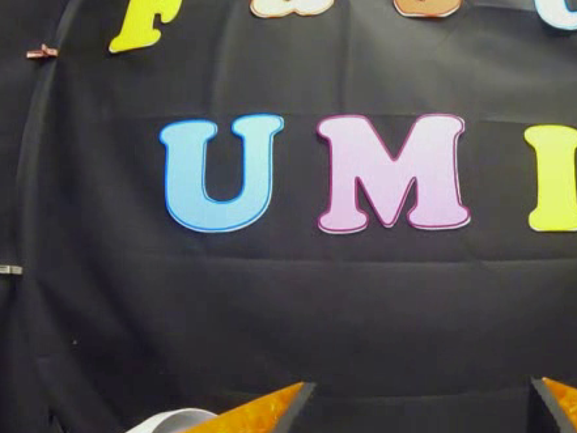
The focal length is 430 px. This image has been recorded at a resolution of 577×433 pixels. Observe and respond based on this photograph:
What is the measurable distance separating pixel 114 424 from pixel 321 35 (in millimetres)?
1411

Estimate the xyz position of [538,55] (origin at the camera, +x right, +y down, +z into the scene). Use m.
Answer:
(0.656, -0.527, 0.960)

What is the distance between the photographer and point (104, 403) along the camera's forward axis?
3.599 ft

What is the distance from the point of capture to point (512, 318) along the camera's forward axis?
89.8cm

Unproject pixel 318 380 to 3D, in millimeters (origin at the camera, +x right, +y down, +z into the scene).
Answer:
(49, 449, 971)

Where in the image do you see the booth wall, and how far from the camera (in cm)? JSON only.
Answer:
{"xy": [390, 314], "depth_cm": 95.1}

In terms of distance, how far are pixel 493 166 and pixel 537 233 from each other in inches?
8.68

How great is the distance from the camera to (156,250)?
3.515 feet

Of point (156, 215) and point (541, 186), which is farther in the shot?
point (156, 215)

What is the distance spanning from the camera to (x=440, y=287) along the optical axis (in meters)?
0.937

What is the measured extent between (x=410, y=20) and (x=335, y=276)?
81.1 centimetres

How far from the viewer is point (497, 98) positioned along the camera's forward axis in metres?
0.969

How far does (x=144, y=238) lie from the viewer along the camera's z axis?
1081mm

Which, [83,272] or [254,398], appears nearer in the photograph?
[254,398]

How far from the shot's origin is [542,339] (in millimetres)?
881

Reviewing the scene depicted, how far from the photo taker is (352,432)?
37.35 inches

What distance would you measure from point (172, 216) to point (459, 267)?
2.373ft
